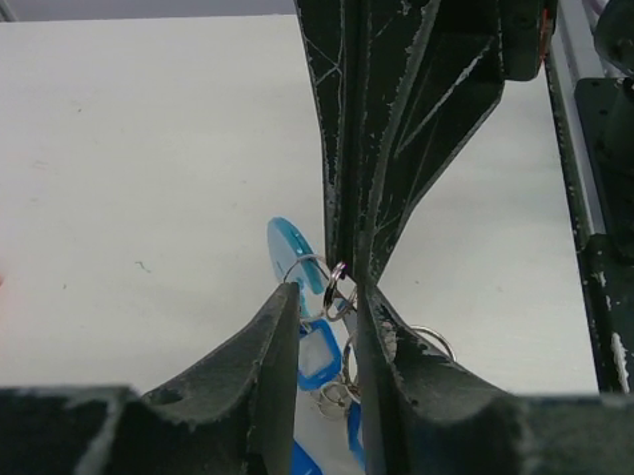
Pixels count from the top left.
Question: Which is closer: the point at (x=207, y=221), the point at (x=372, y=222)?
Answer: point at (x=372, y=222)

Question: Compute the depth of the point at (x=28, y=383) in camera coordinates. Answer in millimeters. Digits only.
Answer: 337

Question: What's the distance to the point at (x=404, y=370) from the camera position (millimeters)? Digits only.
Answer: 85

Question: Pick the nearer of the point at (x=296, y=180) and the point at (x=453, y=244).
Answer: point at (x=453, y=244)

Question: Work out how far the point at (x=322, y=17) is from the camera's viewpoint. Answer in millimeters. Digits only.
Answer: 124

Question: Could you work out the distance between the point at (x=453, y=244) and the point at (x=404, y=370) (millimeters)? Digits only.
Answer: 291

